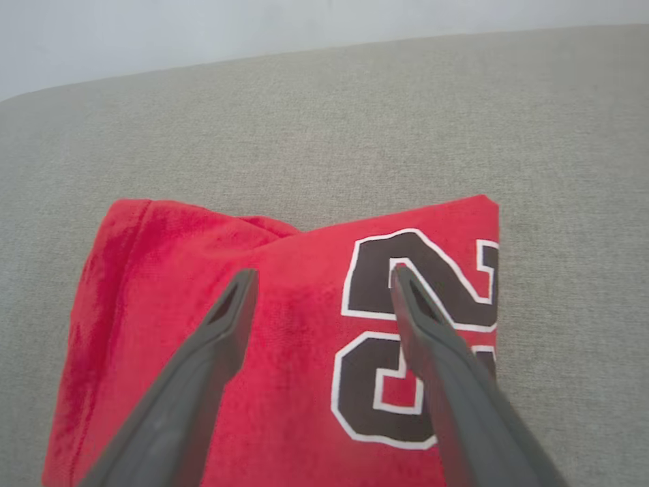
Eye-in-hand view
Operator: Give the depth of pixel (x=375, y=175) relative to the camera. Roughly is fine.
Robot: Close to 0.24 m.
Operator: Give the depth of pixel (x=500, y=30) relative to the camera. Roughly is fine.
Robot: Close to 0.49 m.
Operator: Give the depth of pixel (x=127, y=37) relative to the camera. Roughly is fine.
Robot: Close to 0.59 m.
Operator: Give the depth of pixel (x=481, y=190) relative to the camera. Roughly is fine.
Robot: Close to 0.22 m.
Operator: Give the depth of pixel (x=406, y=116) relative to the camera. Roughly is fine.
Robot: Close to 0.28 m.
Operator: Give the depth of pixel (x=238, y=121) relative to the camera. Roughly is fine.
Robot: Close to 0.32 m.
